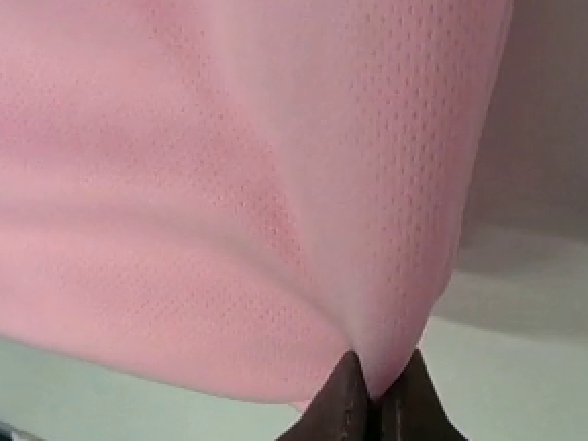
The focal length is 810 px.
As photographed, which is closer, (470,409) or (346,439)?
(346,439)

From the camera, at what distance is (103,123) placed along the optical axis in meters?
0.154

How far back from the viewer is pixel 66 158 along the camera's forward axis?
16.3 centimetres

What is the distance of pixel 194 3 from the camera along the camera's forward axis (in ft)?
0.441

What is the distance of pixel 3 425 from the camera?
1.520ft

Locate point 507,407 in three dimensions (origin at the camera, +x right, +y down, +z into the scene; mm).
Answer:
(53, 46, 193)

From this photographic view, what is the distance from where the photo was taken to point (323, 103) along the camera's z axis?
12.1 centimetres

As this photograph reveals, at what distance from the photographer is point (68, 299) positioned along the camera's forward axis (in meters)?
0.180

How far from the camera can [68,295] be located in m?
0.180

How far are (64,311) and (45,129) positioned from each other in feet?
0.137

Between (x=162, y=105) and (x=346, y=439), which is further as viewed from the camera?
(x=162, y=105)

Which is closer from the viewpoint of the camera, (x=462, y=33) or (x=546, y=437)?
(x=462, y=33)

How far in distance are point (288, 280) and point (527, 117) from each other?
5.0 centimetres

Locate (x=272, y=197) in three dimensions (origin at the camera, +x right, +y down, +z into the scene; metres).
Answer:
(-0.003, -0.004, 0.139)

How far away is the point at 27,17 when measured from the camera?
0.153 meters

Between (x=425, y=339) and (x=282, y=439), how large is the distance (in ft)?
0.333

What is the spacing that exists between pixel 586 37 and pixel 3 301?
0.462 ft
